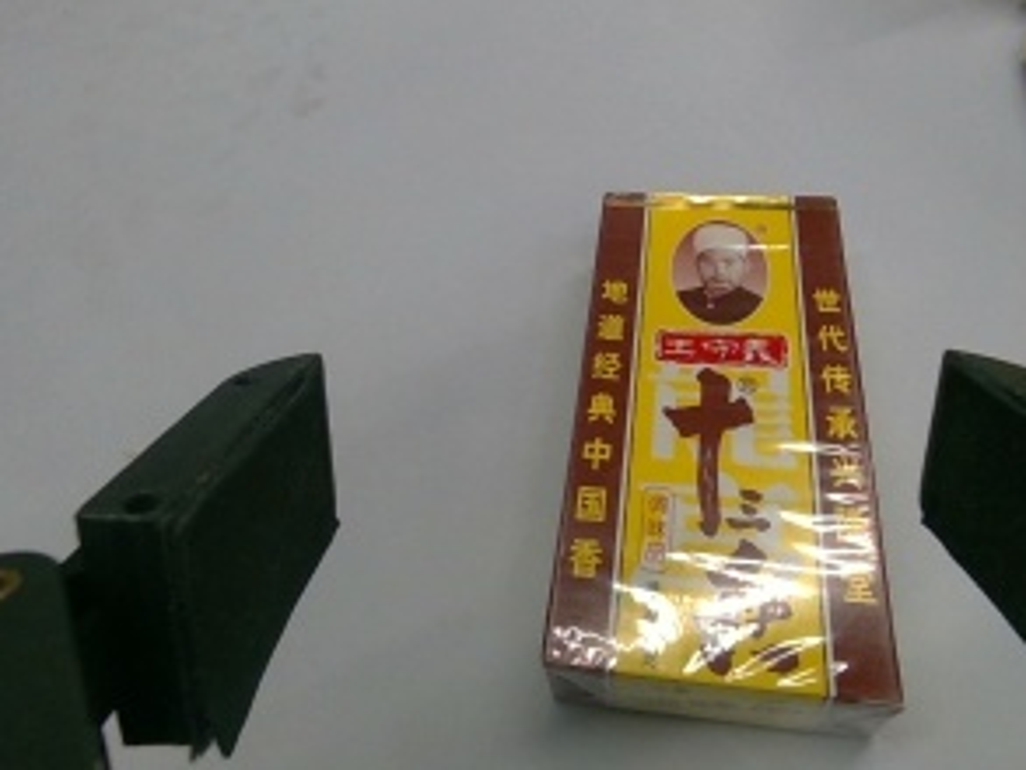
**Question:** Looking at the box, how wide is it, in m? Format: JSON
**Answer:** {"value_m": 0.057}

